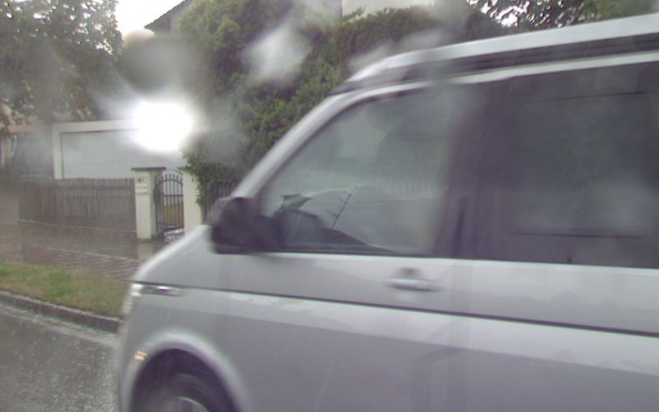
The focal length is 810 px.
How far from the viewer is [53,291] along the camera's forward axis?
9957 mm

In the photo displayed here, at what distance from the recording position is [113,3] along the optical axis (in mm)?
32415

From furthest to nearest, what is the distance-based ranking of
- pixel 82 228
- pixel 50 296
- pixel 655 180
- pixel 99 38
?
1. pixel 99 38
2. pixel 82 228
3. pixel 50 296
4. pixel 655 180

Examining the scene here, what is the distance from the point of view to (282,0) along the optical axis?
535 inches

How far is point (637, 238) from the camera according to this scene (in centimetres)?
227

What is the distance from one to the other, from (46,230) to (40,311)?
9330 mm

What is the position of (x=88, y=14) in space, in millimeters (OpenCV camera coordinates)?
(-9634, -7426, 31888)

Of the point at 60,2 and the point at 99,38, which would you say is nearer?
the point at 60,2

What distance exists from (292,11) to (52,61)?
21634mm

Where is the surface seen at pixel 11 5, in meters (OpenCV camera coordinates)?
(-11.72, -7.19, 29.40)

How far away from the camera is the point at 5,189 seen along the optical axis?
2809cm

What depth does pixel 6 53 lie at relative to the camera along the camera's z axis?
1174 inches

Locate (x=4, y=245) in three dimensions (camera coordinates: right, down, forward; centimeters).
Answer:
(-639, 75, 1588)

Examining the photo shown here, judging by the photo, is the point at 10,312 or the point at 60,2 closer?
the point at 10,312

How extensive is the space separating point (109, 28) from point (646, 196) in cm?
3213

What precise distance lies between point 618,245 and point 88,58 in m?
31.2

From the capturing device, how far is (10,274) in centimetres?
1145

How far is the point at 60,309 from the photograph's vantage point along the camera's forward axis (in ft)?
30.6

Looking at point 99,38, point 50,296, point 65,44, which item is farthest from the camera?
point 99,38

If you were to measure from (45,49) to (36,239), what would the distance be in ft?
44.7

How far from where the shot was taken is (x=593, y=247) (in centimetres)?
248

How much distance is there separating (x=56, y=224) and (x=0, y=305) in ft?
26.6
